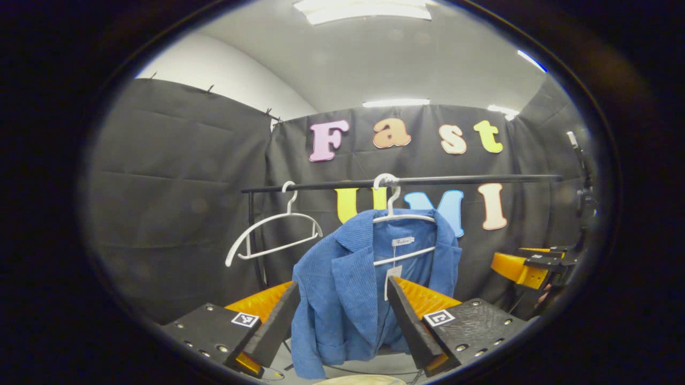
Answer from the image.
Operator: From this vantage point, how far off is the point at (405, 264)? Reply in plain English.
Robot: The point at (405, 264) is at a depth of 14.1 inches.
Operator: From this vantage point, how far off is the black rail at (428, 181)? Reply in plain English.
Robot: The black rail at (428, 181) is at a depth of 12.3 inches.
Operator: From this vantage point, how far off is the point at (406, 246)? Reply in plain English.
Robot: The point at (406, 246) is at a depth of 14.2 inches.
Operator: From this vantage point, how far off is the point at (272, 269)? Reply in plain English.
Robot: The point at (272, 269) is at a depth of 40.1 inches.
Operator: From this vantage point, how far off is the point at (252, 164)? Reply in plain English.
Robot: The point at (252, 164) is at a depth of 43.9 inches.
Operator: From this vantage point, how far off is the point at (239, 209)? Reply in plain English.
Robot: The point at (239, 209) is at a depth of 38.3 inches.
